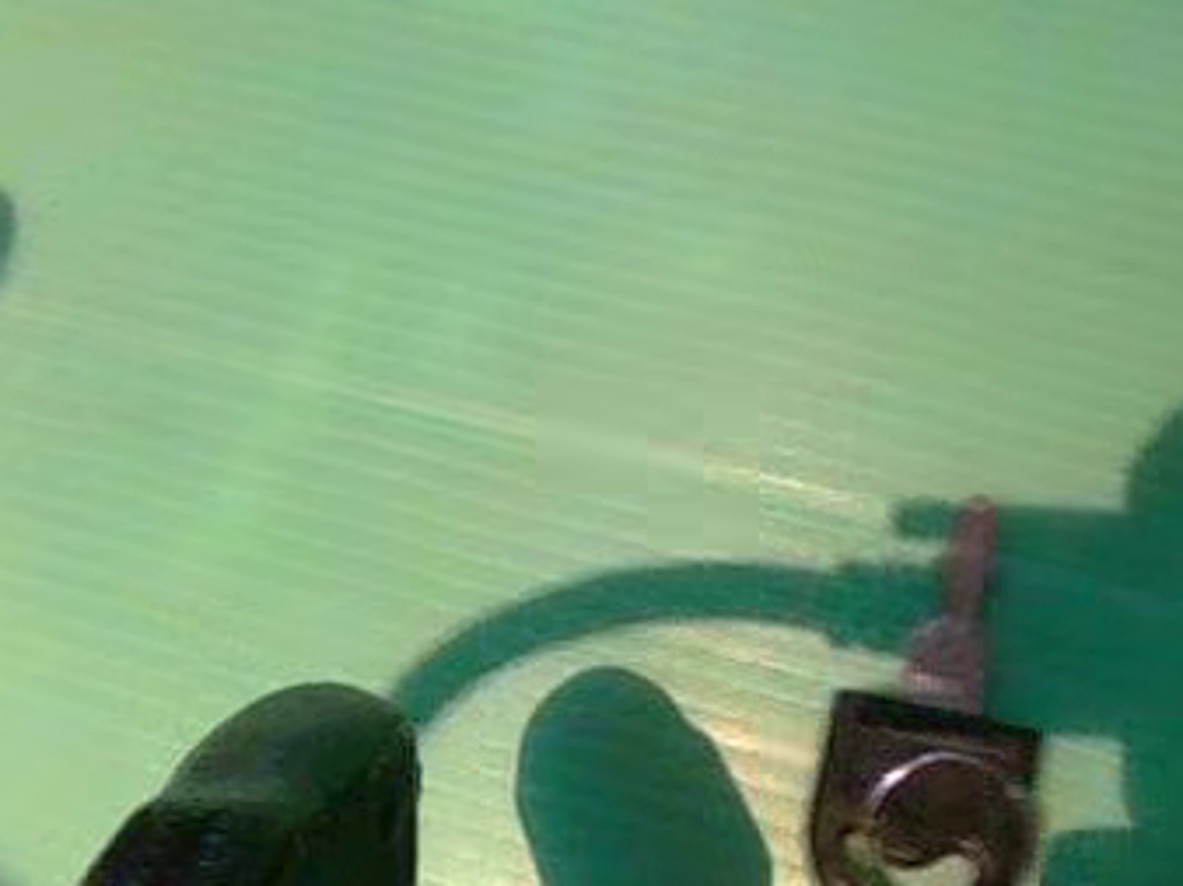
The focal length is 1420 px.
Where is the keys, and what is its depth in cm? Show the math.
Position in the image: (925, 786)
Edges: (829, 714), (1035, 730)
Size in pixels = √((1035 − 829)² + (730 − 714)²) = 207 px
Real size ≈ 1.8 cm
Distance = focal length × real size ÷ size in pixels = 1420 × 1.8 ÷ 207 = 12.3 cm
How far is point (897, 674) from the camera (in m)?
0.129
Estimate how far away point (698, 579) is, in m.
0.134
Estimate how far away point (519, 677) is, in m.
0.135
